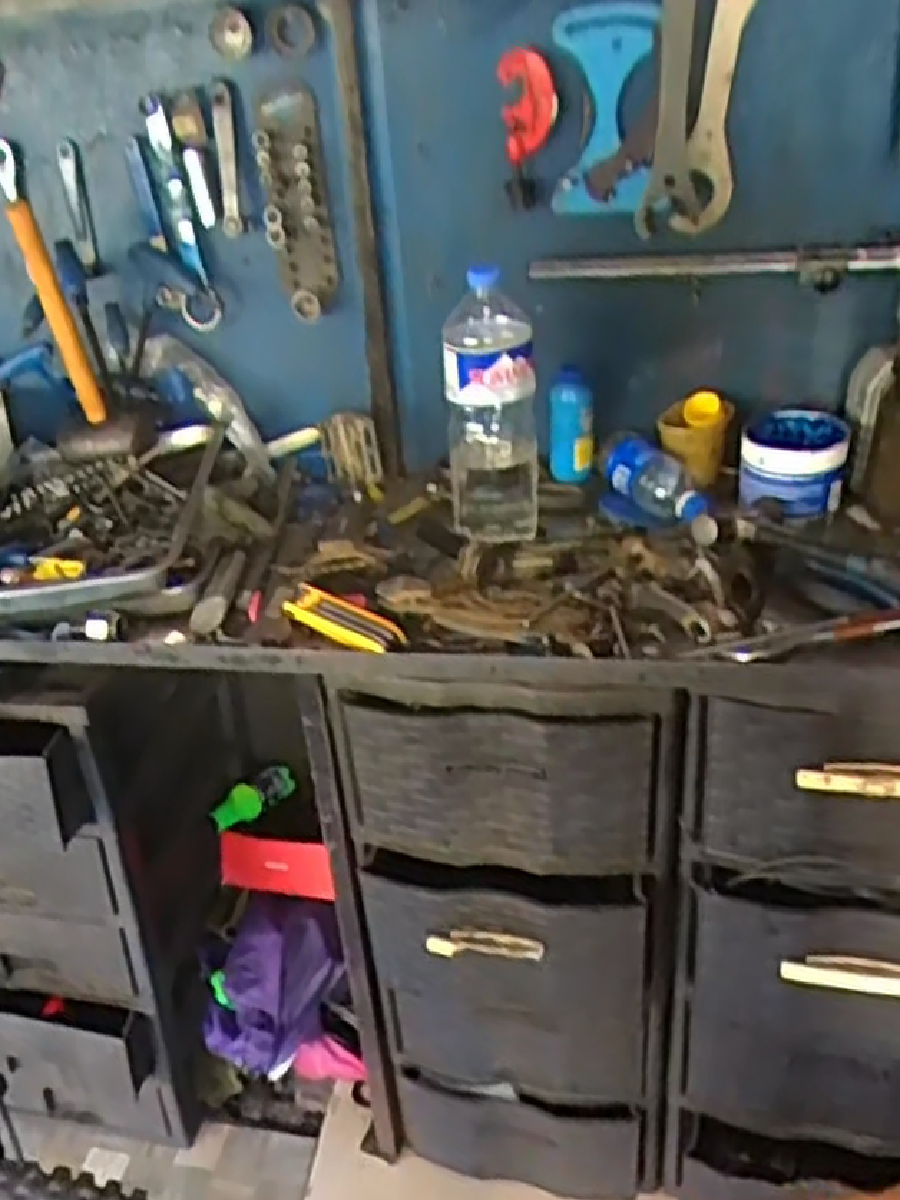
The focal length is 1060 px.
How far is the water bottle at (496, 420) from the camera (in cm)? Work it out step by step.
Edge pixels: (482, 264), (498, 544)
True size ≈ 30.4 cm
Size in pixels = √((498 - 482)² + (544 - 264)²) = 280 px
Distance from the camera = focal length × true size / size in pixels = 1060 × 30.4 / 280 = 115.1 cm
